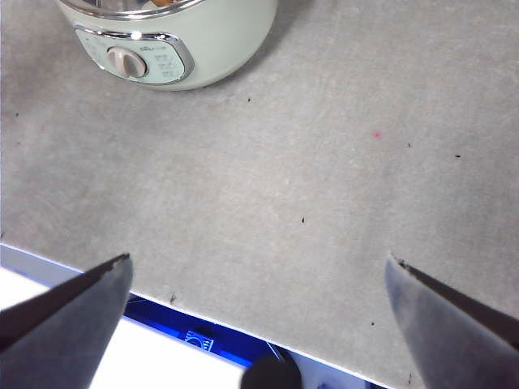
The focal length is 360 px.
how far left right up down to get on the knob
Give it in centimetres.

Left: 14.0cm, up: 6.1cm.

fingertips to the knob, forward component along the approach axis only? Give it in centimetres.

~28.0cm.

